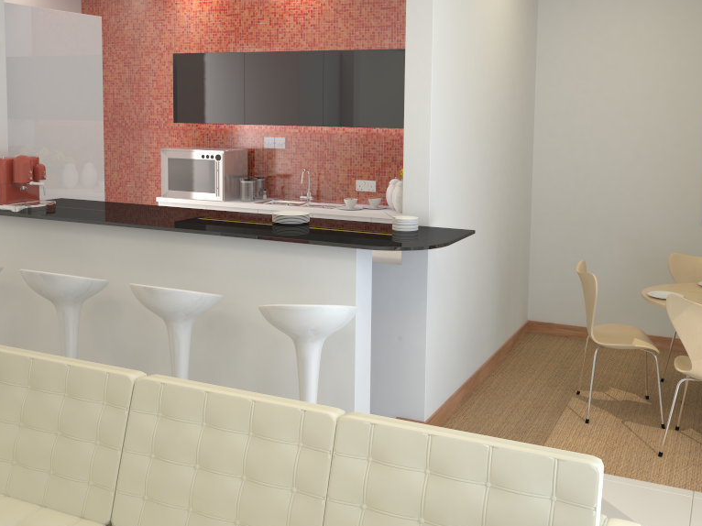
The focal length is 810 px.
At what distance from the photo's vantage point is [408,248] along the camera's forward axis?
12.6 feet

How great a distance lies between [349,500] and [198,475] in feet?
1.78

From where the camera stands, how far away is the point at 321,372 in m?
4.20

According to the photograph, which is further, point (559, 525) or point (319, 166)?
point (319, 166)

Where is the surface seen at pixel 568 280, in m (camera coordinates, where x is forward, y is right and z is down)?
(6.69, 1.79, 0.14)

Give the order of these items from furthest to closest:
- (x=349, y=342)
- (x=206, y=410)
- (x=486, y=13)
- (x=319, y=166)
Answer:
(x=319, y=166), (x=486, y=13), (x=349, y=342), (x=206, y=410)

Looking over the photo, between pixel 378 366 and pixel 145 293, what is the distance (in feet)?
4.94

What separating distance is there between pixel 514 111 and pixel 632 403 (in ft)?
7.27

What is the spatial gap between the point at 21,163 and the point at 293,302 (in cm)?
197

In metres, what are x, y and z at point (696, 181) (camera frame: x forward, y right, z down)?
(6.13, 2.64, -0.62)

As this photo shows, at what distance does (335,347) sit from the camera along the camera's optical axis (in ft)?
13.6

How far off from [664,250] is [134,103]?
17.5ft

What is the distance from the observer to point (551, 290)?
6764 millimetres

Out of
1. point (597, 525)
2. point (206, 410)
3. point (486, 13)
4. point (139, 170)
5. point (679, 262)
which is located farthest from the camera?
point (139, 170)

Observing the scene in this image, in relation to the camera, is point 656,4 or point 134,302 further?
point 656,4

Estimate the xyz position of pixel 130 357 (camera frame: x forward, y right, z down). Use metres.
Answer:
(4.73, -1.26, 0.54)

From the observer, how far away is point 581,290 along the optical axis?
666cm

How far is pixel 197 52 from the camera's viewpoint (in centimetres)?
787

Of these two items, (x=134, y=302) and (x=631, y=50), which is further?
(x=631, y=50)

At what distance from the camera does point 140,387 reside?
285cm

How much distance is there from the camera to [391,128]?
7126 millimetres

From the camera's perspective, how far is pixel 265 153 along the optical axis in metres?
7.73

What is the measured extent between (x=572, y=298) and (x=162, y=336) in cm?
355
